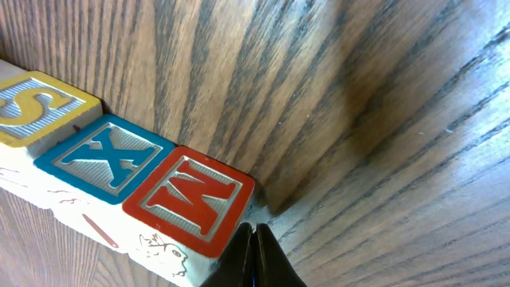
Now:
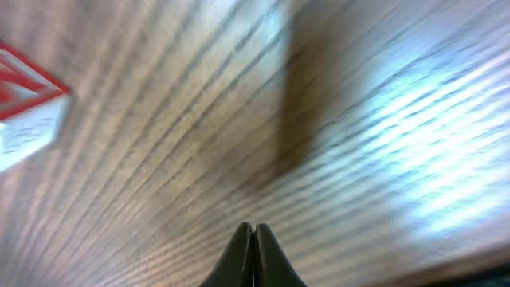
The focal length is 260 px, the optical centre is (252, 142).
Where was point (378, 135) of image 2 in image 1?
out of view
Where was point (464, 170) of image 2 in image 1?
out of view
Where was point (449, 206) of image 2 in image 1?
out of view
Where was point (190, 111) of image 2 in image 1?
[370, 196]
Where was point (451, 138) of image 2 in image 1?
out of view
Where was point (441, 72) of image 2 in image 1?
out of view
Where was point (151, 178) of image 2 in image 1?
[313, 255]
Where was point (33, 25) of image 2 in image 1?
[183, 130]
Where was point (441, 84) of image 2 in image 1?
out of view
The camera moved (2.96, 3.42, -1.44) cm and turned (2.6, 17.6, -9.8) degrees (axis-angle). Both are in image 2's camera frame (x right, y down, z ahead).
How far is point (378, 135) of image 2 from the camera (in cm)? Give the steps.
Same point in image 1: out of view, so can't triangulate
Depth by eye ≈ 8.6 cm
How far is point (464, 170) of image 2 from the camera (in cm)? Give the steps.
Same point in image 1: out of view, so can't triangulate
Depth by eye ≈ 8.7 cm
